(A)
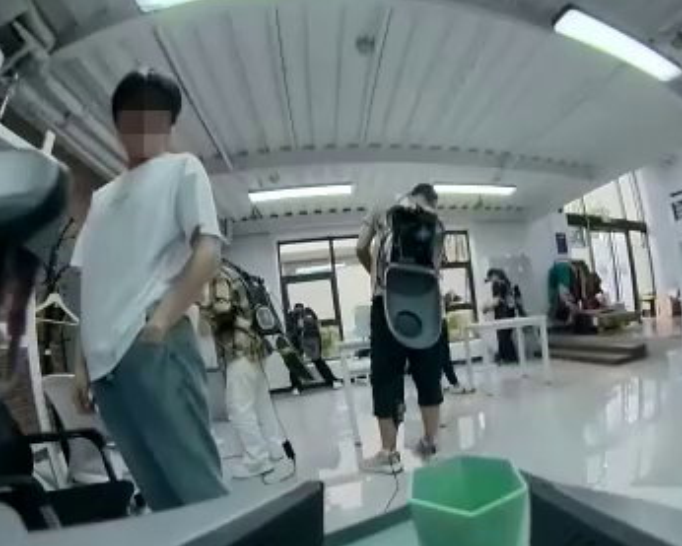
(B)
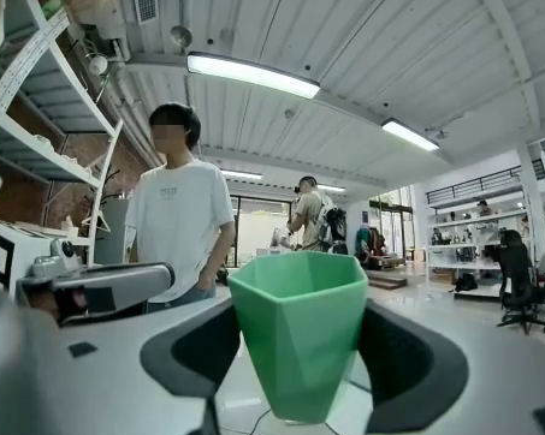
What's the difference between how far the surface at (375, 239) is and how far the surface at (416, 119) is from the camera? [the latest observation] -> approximately 400 cm
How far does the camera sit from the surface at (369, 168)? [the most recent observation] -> approximately 387 cm
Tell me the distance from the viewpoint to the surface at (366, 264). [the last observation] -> approximately 591 cm
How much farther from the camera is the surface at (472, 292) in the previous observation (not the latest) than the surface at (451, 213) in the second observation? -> 227 cm
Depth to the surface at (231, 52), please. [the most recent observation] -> approximately 147 cm
